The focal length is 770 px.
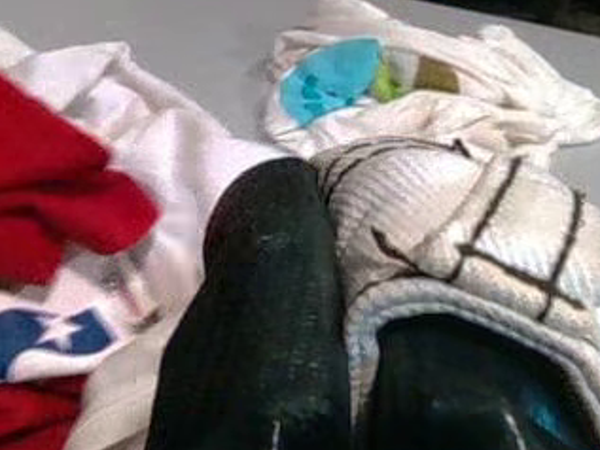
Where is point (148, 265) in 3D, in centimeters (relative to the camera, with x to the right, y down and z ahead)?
(-5.5, 1.5, 28.4)

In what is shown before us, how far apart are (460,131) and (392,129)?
4.3cm

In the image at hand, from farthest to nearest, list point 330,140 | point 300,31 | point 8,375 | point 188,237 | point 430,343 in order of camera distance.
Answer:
point 300,31 > point 330,140 > point 188,237 > point 8,375 > point 430,343

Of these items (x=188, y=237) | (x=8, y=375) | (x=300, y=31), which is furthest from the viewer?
(x=300, y=31)

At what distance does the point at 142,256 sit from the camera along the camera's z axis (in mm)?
283

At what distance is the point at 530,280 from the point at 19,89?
20.6 centimetres

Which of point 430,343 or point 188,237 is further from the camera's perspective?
point 188,237

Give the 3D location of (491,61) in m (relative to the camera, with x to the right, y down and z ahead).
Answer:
(0.134, -0.115, 0.540)

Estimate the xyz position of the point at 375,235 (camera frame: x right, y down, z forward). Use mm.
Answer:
(7, 1, 71)

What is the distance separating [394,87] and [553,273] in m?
0.471

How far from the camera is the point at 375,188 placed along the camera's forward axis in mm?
76

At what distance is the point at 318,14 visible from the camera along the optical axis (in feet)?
1.928

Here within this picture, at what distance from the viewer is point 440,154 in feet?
0.269

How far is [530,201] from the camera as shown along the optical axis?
0.073 meters

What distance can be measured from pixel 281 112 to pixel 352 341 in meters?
0.442

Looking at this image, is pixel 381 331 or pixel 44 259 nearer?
pixel 381 331

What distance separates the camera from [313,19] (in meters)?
0.591

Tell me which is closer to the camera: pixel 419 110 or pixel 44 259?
pixel 44 259

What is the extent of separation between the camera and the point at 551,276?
0.067 meters

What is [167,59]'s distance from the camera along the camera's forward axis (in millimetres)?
556

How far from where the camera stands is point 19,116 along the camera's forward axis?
230 millimetres

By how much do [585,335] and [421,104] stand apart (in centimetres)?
44.6

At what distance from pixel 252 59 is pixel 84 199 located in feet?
1.214
